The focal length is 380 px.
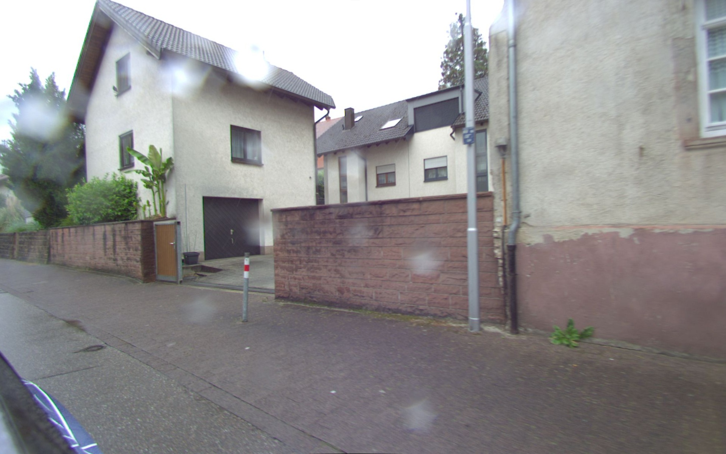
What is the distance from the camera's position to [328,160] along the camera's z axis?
25348 mm

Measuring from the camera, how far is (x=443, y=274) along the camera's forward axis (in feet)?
17.0

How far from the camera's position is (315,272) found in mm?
6576

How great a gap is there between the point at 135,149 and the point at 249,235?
5.48 metres

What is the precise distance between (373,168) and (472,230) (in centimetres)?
1967

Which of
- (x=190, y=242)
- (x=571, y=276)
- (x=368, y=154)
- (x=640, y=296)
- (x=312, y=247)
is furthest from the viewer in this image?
(x=368, y=154)

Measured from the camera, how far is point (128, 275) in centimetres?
1084

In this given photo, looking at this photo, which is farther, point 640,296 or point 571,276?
point 571,276

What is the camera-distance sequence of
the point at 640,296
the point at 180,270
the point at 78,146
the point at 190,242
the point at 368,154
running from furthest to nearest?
the point at 368,154 > the point at 78,146 > the point at 190,242 > the point at 180,270 > the point at 640,296

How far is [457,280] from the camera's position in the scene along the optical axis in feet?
16.7

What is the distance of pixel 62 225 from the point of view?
54.6ft

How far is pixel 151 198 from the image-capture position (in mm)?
12786

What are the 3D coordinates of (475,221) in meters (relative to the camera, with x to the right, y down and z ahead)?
(1.46, -0.05, 4.65)

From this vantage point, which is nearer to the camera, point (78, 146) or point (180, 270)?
point (180, 270)

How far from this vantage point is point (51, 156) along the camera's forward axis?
15.9 m

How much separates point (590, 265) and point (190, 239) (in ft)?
37.0

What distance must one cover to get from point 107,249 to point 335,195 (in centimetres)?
1489

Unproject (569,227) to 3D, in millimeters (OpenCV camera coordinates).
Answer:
(2382, 18, 4229)

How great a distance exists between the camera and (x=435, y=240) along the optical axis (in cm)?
527

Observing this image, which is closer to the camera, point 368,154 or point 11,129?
point 11,129

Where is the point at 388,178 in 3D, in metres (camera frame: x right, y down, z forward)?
(1.98, -2.86, 23.62)

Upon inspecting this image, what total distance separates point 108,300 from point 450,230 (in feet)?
24.7

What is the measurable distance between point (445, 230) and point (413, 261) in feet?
2.18
